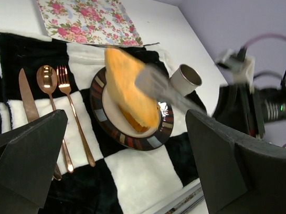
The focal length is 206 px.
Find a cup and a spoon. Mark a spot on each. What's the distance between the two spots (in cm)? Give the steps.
Cup: pixel (184, 78), depth ≈ 53.0 cm
Spoon: pixel (47, 78), depth ≈ 39.3 cm
Gap in the image plane ≈ 29.8 cm
Depth gap = 53.0 − 39.3 = 13.7 cm
Total distance = √(gap in the image plane² + depth gap²) = √(29.8² + 13.7²) = 32.8 cm
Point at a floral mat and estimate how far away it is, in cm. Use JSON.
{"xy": [84, 14], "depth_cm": 59.2}
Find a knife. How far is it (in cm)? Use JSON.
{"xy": [29, 107], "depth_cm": 35.9}
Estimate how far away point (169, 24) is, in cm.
84.9
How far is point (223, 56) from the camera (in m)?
0.353
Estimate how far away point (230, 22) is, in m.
0.840
